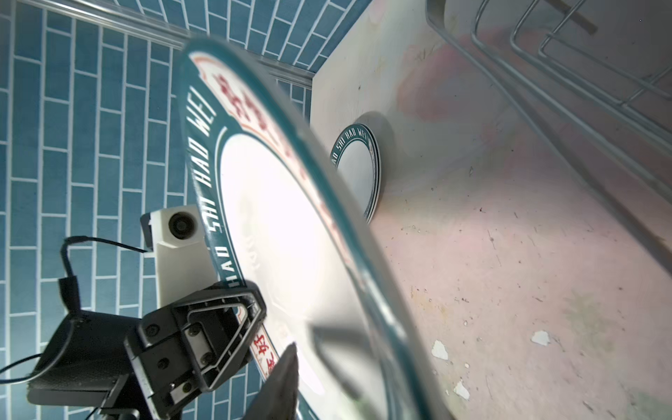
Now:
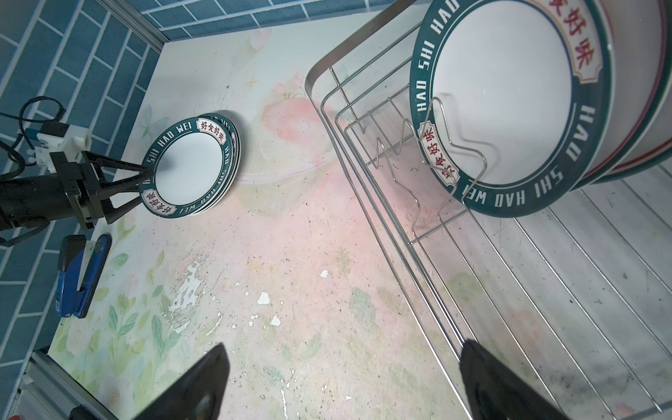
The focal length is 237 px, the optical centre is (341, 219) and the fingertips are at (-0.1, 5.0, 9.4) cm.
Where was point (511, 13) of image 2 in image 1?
out of view
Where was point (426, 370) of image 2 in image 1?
out of view
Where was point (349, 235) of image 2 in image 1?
[594, 265]
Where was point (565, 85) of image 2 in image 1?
out of view
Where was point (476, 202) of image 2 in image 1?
out of view
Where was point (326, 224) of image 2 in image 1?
[527, 243]
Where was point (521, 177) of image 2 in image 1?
out of view
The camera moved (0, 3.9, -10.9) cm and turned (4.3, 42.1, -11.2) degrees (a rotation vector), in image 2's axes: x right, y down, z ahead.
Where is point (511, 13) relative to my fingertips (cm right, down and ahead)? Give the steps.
Match in image 1: out of view, so can't triangulate
Depth by eye ≈ 15.7 cm
Right of the camera ≈ 11.2 cm
Down from the camera ≈ -12.9 cm
Offset = (right, down, depth) − fingertips = (11.2, -12.9, 15.7) − (-0.1, 5.0, 9.4) = (11.3, -17.9, 6.3) cm
Between the fingers? no
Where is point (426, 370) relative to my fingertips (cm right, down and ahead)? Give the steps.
Match in image 1: out of view, so can't triangulate
Depth by eye ≈ 26.0 cm
Right of the camera ≈ 9.3 cm
Down from the camera ≈ 15.5 cm
Offset = (right, down, depth) − fingertips = (9.3, 15.5, 26.0) − (-0.1, 5.0, 9.4) = (9.4, 10.5, 16.6) cm
Between the fingers? no
